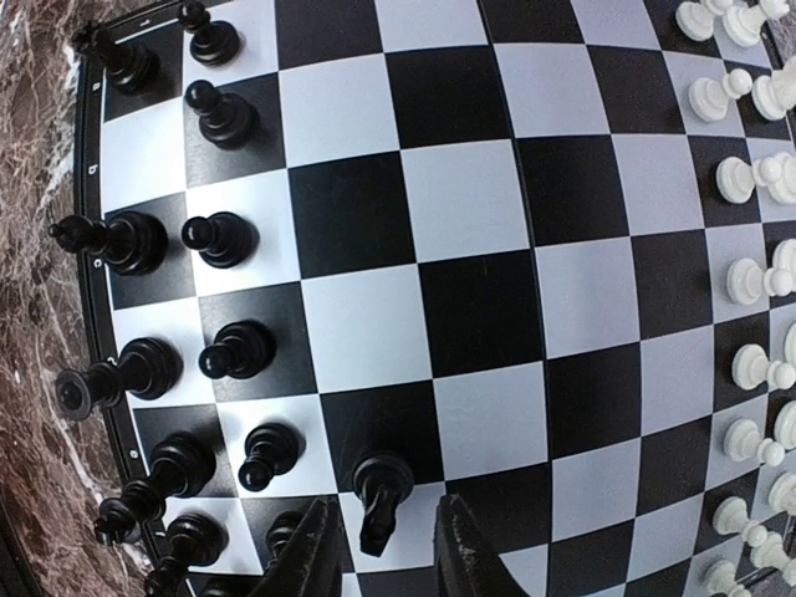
<question>The chessboard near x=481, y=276: still ahead of the fingertips after they advance 0.7 in in the direction they face?</question>
<answer>Yes</answer>
<question>is the chessboard left of the jaws</question>
<answer>No</answer>
